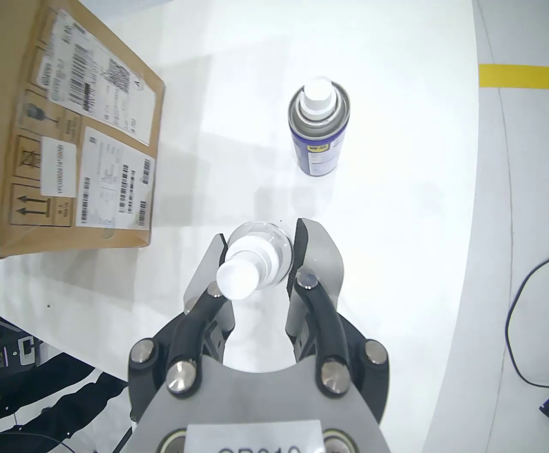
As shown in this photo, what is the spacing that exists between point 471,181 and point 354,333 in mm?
235

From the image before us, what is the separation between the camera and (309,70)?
0.24 meters

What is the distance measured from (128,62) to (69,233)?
0.694ft

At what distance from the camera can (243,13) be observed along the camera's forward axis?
0.26 metres

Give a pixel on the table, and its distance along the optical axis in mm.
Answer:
[386,213], 223 mm

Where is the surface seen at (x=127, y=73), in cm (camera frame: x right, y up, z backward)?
(-17.4, 19.0, -23.7)

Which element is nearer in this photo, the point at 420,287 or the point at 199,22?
the point at 420,287

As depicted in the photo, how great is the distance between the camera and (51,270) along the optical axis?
341mm

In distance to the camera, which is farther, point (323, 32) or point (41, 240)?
point (323, 32)

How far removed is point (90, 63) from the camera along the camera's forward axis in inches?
7.66

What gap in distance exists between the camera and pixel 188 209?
0.920ft

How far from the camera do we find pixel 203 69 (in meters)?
0.27

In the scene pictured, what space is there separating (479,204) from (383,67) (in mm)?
185

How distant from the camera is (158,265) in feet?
0.96

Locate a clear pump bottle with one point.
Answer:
(252, 261)

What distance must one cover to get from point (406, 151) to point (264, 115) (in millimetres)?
170

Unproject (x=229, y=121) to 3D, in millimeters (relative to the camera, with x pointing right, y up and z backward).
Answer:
(-53, 139, -266)

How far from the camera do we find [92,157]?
212 millimetres

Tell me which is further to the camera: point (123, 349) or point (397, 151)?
point (123, 349)
